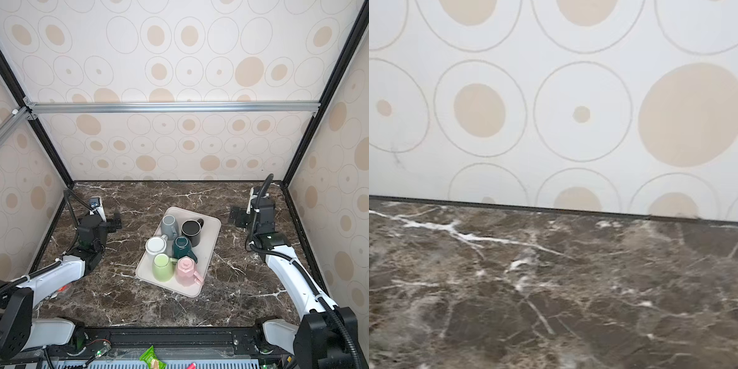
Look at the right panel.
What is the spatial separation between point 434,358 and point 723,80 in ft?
1.178

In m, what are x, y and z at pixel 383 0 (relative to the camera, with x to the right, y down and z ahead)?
(-0.166, -0.165, 0.422)

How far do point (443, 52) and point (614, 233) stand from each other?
24.9 centimetres

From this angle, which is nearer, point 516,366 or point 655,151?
point 516,366

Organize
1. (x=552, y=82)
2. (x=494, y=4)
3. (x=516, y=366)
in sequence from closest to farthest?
(x=516, y=366), (x=494, y=4), (x=552, y=82)

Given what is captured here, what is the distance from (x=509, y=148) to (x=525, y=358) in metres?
0.234

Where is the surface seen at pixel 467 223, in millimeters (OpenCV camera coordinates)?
(-98, 42, 466)

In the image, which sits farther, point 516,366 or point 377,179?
point 377,179

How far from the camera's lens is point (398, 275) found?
403mm

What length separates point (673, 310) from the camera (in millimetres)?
370

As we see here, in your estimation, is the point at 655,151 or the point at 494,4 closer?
the point at 494,4

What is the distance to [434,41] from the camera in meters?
0.438

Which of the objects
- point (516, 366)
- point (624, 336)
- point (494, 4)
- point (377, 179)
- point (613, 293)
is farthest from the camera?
point (377, 179)

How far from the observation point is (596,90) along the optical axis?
44.9cm

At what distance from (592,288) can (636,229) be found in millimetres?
96

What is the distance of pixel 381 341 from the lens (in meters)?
0.342

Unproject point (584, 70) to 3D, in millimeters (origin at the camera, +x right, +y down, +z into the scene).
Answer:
(30, -104, 439)

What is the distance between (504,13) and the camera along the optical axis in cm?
41.9

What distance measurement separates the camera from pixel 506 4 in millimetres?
414

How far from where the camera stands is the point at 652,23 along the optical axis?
0.411 meters

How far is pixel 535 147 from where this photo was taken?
0.487 m

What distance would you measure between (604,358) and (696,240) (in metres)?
0.170

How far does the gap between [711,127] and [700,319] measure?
0.191 m
